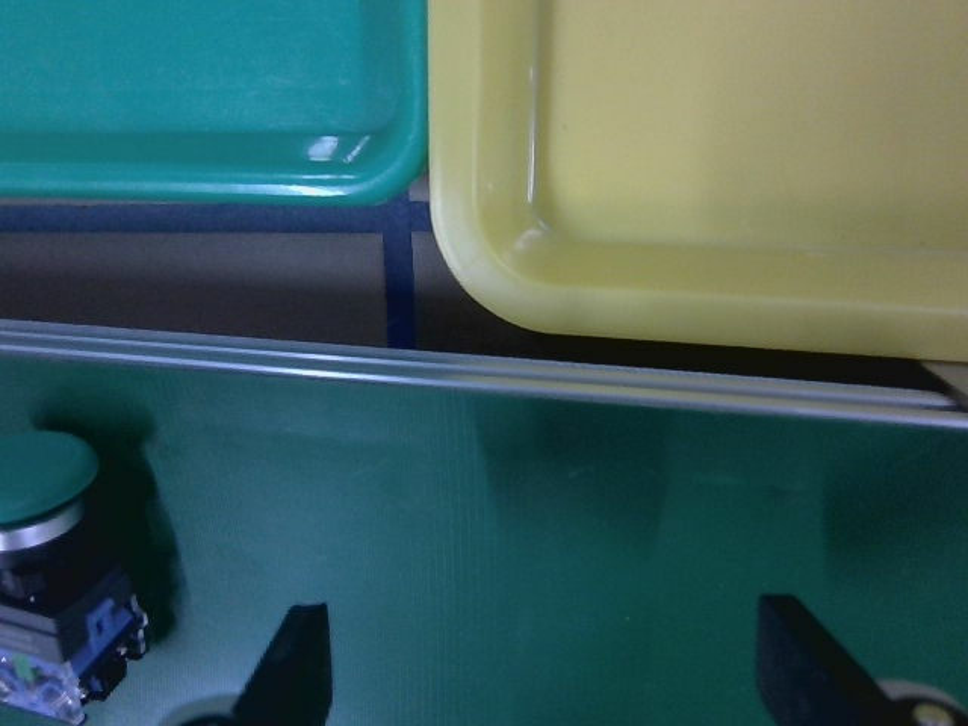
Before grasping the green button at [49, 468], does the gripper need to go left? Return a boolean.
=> true
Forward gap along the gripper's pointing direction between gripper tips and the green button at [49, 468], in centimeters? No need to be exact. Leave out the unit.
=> 3
